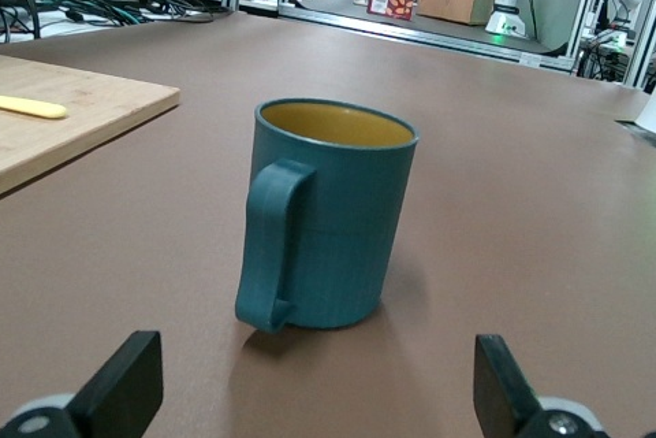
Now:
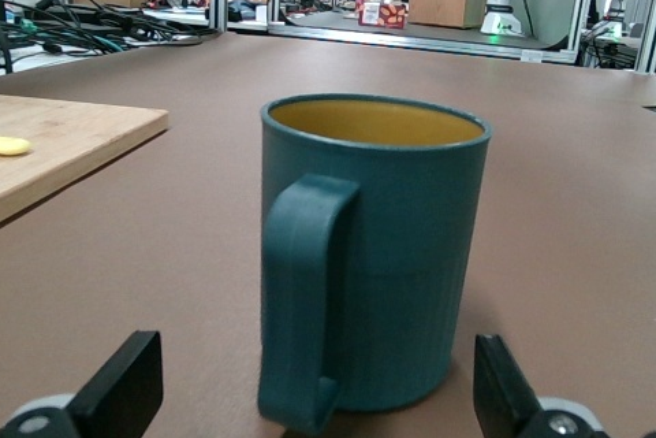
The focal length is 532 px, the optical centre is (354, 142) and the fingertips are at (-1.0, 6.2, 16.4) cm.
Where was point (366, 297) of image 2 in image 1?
[315, 245]
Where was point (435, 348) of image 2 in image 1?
[364, 289]
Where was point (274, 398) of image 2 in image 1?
[245, 304]
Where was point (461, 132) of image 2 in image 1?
[396, 137]
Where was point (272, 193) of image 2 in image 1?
[257, 168]
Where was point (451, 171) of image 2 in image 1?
[383, 166]
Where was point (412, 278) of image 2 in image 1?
[349, 237]
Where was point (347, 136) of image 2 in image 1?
[311, 134]
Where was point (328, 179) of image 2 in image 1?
[295, 163]
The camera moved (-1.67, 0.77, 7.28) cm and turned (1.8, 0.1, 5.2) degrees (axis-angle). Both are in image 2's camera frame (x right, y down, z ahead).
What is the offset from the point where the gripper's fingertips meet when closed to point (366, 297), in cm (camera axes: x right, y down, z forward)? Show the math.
Match in image 1: (315, 245)
Lens distortion: small
With the camera's turn undone = (315, 245) rotated by (-1.8, -0.1, -5.2) degrees = (324, 266)
Shift in x = 324 − 366 = -42 px
Pixels from centre = 324 − 354 = -30 px
Depth = (focal length × move right − pixels from centre × move ahead) / shift = (532 × (-1.67) − (-30) × 7.28) / (-42) = (-888.44 − (-218.4)) / (-42) = -670.04 / (-42) = 16.0 cm
Right of the camera = (x − centre x) × depth / focal length = (366 − 354) × 16.0 / 532 = 0.4 cm
Down from the camera = (y − centre y) × depth / focal length = (297 − 142) × 16.0 / 532 = 4.7 cm
From the fingertips = (right, down, depth) − fingertips = (0.4, 4.7, 16.0) − (-1.0, 6.2, 16.4) = (1.4, -1.5, -0.4) cm
Between the fingers? maybe
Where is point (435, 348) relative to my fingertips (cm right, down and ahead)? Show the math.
Match in image 1: (364, 289)
Lens distortion: small
With the camera's turn undone = (364, 289) rotated by (-1.8, -0.1, -5.2) degrees = (377, 306)
Shift in x = 377 − 435 = -58 px
Pixels from centre = 377 − 354 = 23 px
Depth = (focal length × move right − pixels from centre × move ahead) / shift = (532 × (-1.67) − 23 × 7.28) / (-58) = (-888.44 − 167.44) / (-58) = -1055.88 / (-58) = 18.2 cm
Right of the camera = (x − centre x) × depth / focal length = (435 − 354) × 18.2 / 532 = 2.8 cm
Down from the camera = (y − centre y) × depth / focal length = (348 − 142) × 18.2 / 532 = 7.0 cm
From the fingertips = (right, down, depth) − fingertips = (2.8, 7.0, 18.2) − (-1.0, 6.2, 16.4) = (3.8, 0.8, 1.8) cm
Between the fingers? no
